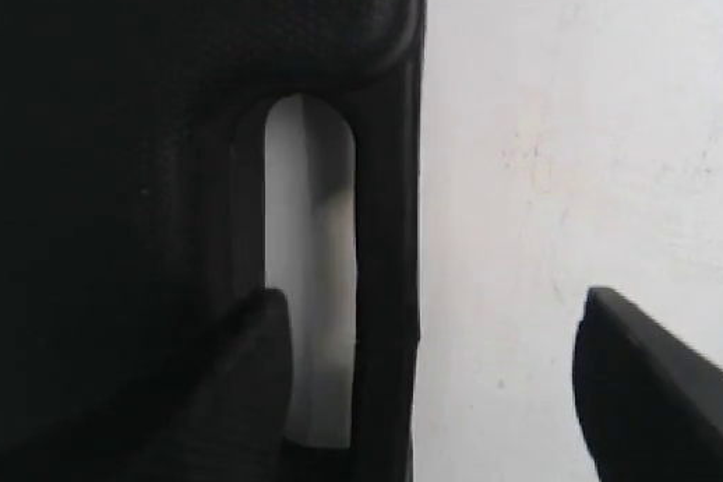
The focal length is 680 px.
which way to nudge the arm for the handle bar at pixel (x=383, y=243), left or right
left
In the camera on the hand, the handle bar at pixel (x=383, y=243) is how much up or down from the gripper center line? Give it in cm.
1.2 up
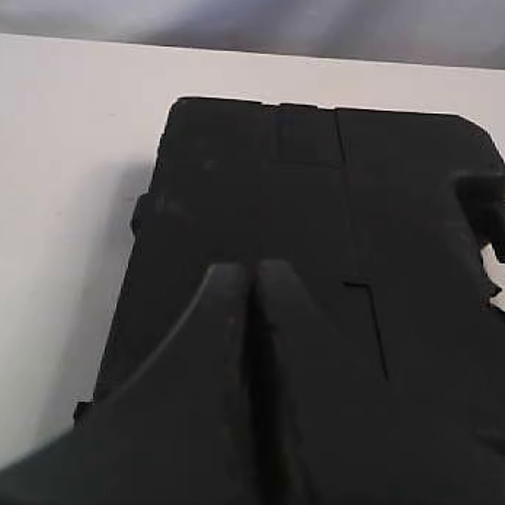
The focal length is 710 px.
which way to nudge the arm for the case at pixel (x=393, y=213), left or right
right
